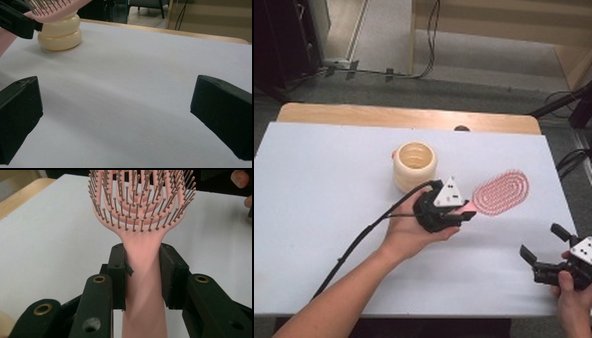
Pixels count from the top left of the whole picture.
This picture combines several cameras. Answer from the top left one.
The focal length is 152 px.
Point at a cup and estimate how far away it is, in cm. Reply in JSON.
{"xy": [60, 33], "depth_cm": 31.5}
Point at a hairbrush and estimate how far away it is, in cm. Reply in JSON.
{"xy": [52, 10], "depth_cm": 14.7}
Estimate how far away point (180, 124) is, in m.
0.169
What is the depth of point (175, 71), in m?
0.252
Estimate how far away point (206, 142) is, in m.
0.150
